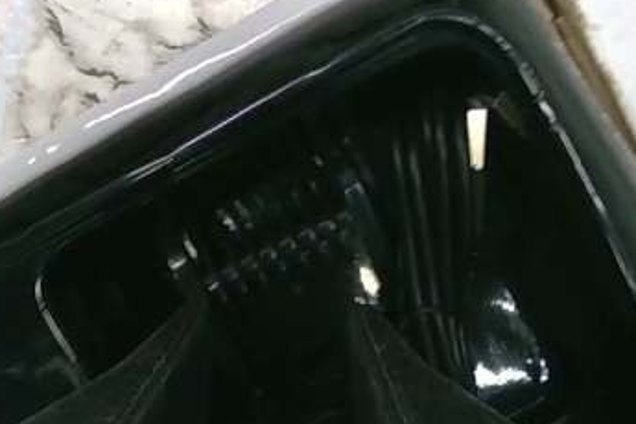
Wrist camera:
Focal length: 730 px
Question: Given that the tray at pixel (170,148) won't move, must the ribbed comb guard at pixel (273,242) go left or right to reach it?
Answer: left

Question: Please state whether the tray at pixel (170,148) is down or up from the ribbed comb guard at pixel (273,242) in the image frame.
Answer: up

